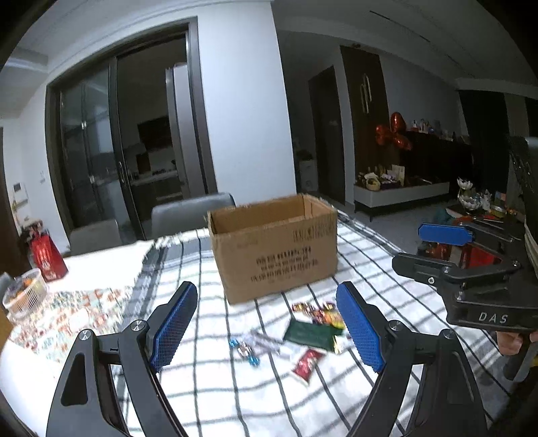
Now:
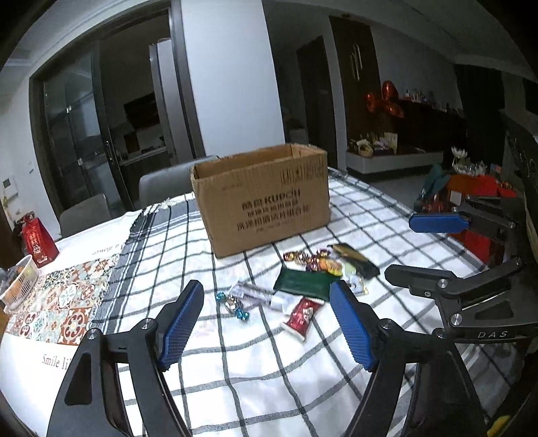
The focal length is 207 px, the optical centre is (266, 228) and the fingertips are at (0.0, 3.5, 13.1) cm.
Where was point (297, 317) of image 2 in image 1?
[302, 365]
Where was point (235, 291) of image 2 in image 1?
[247, 339]
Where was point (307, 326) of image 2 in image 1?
[311, 373]
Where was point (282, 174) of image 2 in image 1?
[295, 233]
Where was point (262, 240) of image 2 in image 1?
[272, 289]
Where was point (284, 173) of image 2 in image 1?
[297, 232]
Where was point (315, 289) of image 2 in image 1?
[320, 341]
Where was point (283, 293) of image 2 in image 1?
[291, 344]
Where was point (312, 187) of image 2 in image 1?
[322, 244]
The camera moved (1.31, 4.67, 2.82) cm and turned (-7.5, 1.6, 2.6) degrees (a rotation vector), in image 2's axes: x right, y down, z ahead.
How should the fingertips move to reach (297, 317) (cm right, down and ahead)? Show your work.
Match in image 1: (302, 365)
Lens distortion: too large to triangulate
Estimated depth: about 22.4 cm
Right of the camera: about 3.6 cm
Down from the camera: about 10.4 cm
Offset = (right, down, depth) - fingertips = (3.6, 10.4, 22.4) - (0.0, 3.5, 13.1) = (3.6, 6.9, 9.3) cm
Would the fingertips close on that exact spot? no
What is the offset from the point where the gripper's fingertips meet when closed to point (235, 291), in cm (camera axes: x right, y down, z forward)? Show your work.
Match in image 1: (247, 339)
Lens distortion: too large to triangulate
Estimated depth: about 28.5 cm
Right of the camera: about -4.5 cm
Down from the camera: about 9.1 cm
Offset = (right, down, depth) - fingertips = (-4.5, 9.1, 28.5) - (0.0, 3.5, 13.1) = (-4.5, 5.6, 15.4) cm
Would the fingertips close on that exact spot? no
